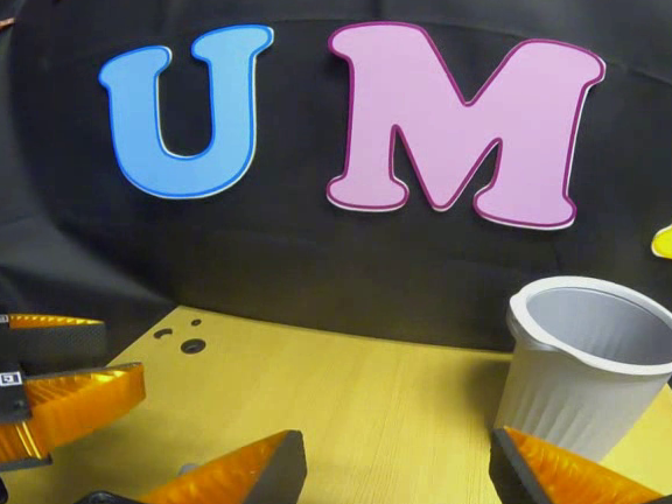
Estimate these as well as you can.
### Could you check which is nearer to the camera, the spot at pixel <236, 497> or the spot at pixel <419, 21>?
The spot at pixel <236, 497> is in front.

### For the spot at pixel <396, 274> and the spot at pixel <336, 153>, which is farther from the camera?
The spot at pixel <396, 274> is more distant.

### what is distance of the spot at pixel <561, 191> to the camera
Use metres.
0.442 m or so.

### Give me the depth of the spot at pixel <656, 153>. Use metres.
0.370 m or so.

### How far from the camera would you say the spot at pixel <658, 470> is? Use metres.
I'd say 0.296 m.

